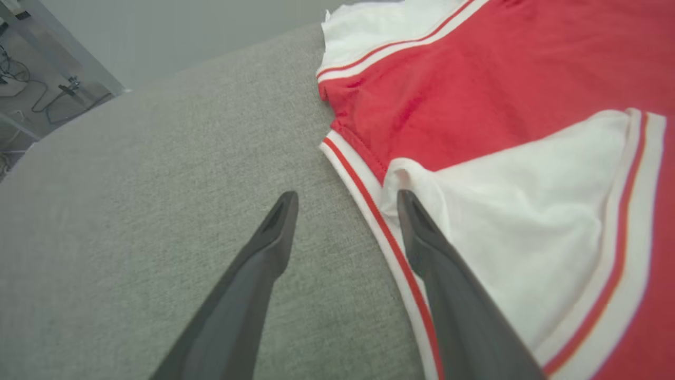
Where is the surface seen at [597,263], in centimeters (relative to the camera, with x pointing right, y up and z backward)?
(9.9, -3.2, -9.4)

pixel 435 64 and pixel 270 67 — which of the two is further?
pixel 270 67

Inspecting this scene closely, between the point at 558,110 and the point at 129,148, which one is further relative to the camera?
the point at 129,148

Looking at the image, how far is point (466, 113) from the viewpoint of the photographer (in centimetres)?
14.6

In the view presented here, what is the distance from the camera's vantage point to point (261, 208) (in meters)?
0.143

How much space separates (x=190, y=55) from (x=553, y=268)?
57.9 centimetres

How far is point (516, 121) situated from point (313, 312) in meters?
0.143

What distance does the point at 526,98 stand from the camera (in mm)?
148

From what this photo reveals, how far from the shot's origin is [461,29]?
0.619 ft

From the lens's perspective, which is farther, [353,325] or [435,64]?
[435,64]

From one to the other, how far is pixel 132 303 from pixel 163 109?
16.0 cm

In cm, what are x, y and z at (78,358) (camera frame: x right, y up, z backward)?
(-13.0, -9.0, -11.9)

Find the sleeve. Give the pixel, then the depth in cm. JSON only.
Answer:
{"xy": [527, 211], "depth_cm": 10.1}

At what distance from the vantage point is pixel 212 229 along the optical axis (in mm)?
142

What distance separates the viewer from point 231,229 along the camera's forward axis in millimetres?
139

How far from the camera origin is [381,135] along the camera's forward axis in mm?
140

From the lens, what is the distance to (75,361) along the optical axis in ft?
0.390

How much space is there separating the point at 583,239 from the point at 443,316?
0.077 m
